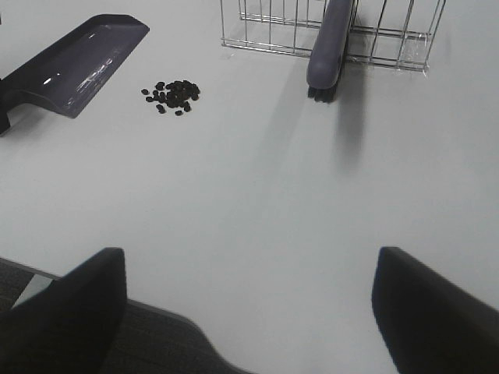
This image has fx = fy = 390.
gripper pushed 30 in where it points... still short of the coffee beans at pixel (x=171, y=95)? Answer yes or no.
no
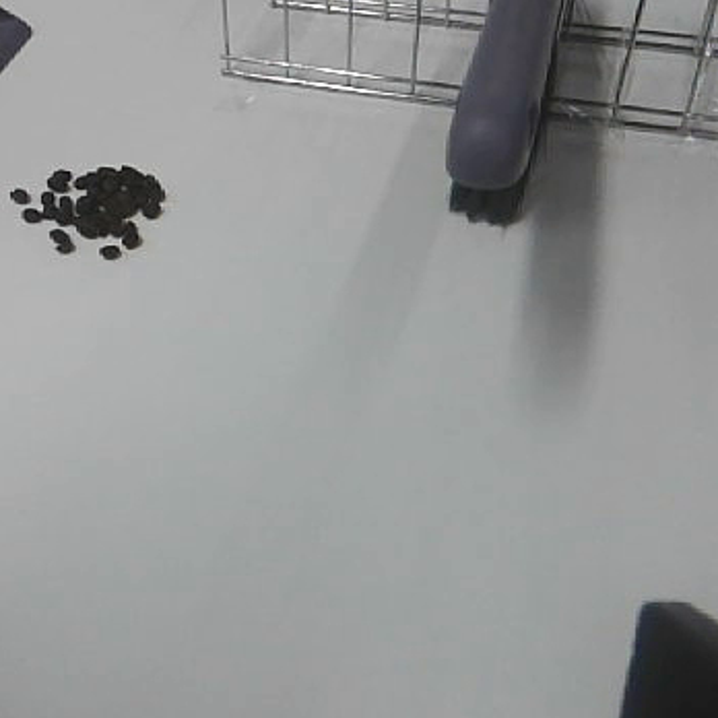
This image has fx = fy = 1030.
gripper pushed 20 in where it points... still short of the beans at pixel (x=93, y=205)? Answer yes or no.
no
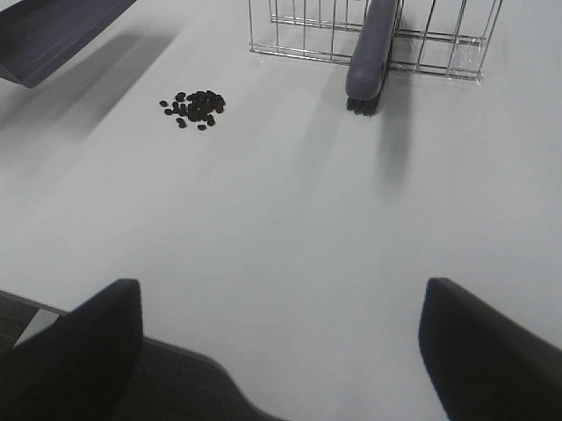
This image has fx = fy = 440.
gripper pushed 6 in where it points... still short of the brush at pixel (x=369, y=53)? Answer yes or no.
yes
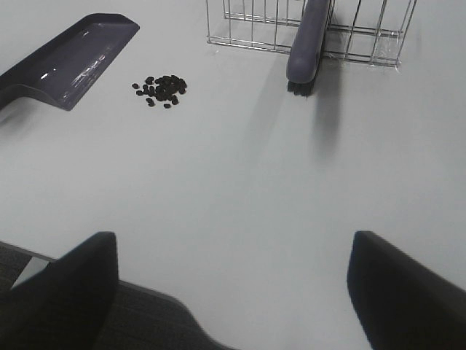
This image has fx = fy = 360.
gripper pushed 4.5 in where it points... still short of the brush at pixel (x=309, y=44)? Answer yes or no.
yes
